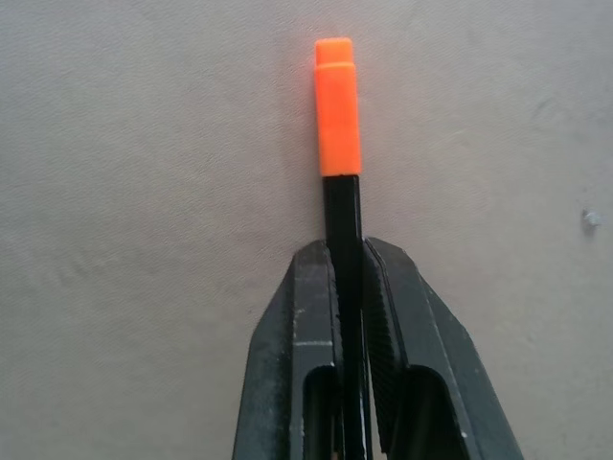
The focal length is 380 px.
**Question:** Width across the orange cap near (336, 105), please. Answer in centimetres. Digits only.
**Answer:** 1.1

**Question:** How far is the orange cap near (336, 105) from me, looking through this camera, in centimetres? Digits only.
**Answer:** 9.7

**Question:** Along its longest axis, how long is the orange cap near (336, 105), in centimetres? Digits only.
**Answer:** 3.5

